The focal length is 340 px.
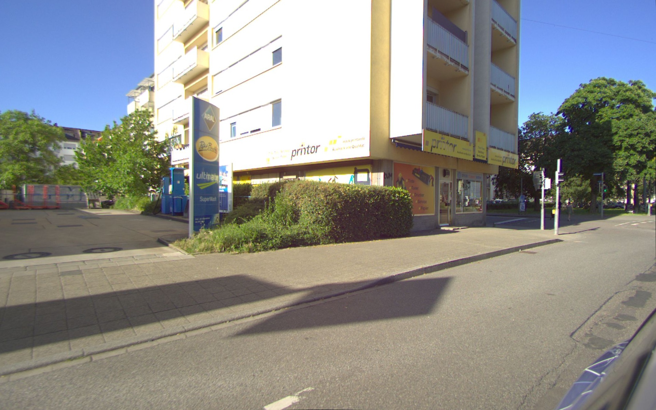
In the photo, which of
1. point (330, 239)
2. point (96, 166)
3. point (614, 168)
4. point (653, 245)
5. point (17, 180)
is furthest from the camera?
point (17, 180)

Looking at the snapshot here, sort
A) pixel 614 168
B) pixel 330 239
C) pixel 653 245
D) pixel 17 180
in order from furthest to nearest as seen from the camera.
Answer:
pixel 17 180 → pixel 614 168 → pixel 653 245 → pixel 330 239

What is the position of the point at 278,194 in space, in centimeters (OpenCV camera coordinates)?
(-145, -20, 1100)

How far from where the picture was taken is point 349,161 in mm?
14613

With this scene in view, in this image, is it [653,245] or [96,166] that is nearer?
[653,245]

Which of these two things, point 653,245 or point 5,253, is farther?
point 653,245

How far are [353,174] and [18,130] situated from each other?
38874 millimetres

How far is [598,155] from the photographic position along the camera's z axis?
32781 mm

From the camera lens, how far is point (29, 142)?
119 ft

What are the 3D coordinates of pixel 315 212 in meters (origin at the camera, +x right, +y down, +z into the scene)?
(-0.23, 0.33, 10.01)

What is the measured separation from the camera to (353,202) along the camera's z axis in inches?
418

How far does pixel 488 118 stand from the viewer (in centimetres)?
1610

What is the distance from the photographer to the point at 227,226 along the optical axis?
988 centimetres

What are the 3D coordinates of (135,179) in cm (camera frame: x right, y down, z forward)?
(-1268, -140, 2292)

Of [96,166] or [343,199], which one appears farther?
[96,166]

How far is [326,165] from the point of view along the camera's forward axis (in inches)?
617

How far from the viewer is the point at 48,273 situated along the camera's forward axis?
5.84 m

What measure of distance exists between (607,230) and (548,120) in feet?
90.8

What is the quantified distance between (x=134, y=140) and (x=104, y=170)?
3.38m

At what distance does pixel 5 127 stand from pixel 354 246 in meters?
44.6

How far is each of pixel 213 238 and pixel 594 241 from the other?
1370cm

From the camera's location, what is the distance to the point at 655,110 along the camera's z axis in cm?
3185

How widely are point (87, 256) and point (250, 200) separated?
6.50 metres
